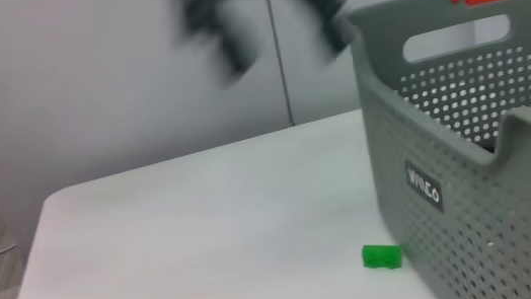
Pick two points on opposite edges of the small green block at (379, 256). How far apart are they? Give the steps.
Real span ~ 3.1 cm
Edge pixels: (363, 256), (401, 256)
Apparent span = 401 - 363 = 38 px
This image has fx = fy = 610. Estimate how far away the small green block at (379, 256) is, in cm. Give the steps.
Distance = focal length * real span / apparent span = 610 * 3.1 / 38 = 49.8 cm
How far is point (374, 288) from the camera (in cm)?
48.0
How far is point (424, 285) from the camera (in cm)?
47.0
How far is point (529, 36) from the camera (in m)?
0.575
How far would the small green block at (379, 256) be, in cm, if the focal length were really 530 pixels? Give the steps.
Distance = focal length * real span / apparent span = 530 * 3.1 / 38 = 43.2 cm
